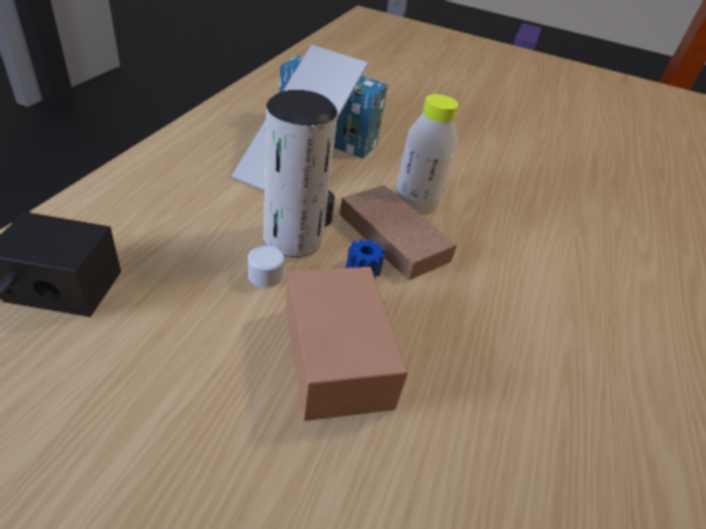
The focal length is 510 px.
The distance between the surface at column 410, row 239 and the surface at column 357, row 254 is 6 cm.
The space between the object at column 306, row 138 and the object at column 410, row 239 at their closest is 3 cm.
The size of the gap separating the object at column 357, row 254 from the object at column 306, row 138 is 3 cm.
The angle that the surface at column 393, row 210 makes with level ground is 0°.
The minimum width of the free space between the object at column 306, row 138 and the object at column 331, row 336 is 6 cm.
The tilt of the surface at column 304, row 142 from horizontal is 90°.
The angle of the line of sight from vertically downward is 49°.
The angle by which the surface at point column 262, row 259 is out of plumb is 89°.
